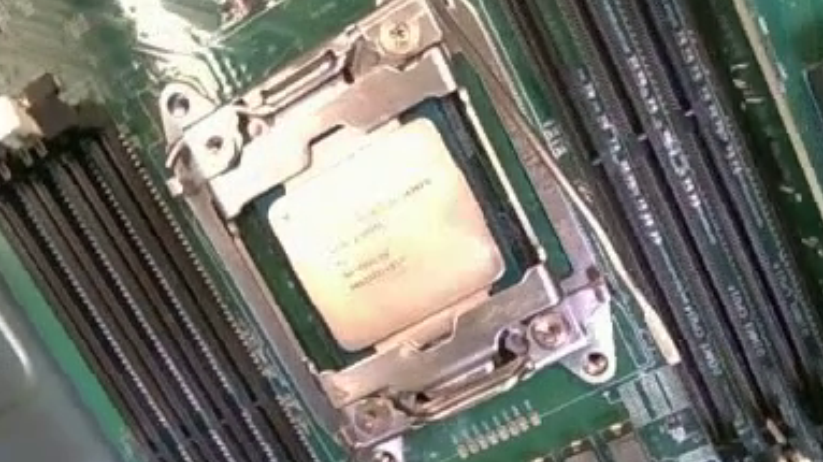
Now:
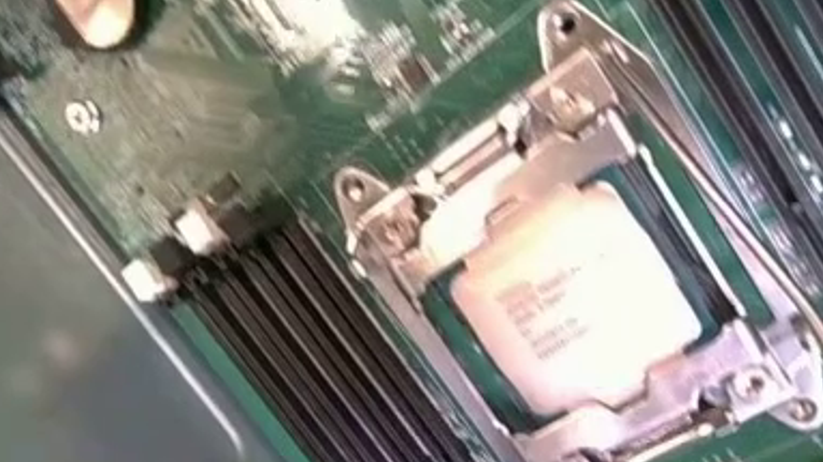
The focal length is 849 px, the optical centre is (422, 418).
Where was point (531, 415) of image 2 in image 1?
[339, 352]
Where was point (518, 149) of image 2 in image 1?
[346, 77]
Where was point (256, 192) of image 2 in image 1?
[76, 96]
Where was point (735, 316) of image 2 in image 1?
[538, 262]
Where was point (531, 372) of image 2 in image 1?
[342, 306]
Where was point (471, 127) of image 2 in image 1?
[301, 54]
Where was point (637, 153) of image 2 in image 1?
[457, 94]
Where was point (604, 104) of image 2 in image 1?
[430, 42]
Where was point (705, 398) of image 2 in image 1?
[507, 346]
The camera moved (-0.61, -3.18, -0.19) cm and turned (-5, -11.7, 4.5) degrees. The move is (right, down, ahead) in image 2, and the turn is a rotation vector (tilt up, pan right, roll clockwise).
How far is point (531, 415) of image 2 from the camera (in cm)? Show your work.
Match in image 1: (339, 352)
Lens distortion: small
Without the rotation = (339, 352) rotated by (5, 11.7, -4.5) degrees = (505, 277)
Parallax in y = 277 - 415 = -138 px
Pixels from centre = 277 - 418 = -141 px
Depth = (focal length · move down - pixels from centre · move ahead) / parallax = (849 · (-3.18) - (-141) · (-0.19)) / (-138) = (-2699.82 - 26.79) / (-138) = -2726.61 / (-138) = 19.8 cm
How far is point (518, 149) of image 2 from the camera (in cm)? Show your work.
Match in image 1: (346, 77)
Lens distortion: small
Without the rotation = (346, 77) rotated by (5, 11.7, -4.5) degrees = (490, -12)
Parallax in y = -12 - 149 = -161 px
Pixels from centre = -12 - 418 = -430 px
Depth = (focal length · move down - pixels from centre · move ahead) / parallax = (849 · (-3.18) - (-430) · (-0.19)) / (-161) = (-2699.82 - 81.7) / (-161) = -2781.52 / (-161) = 17.3 cm
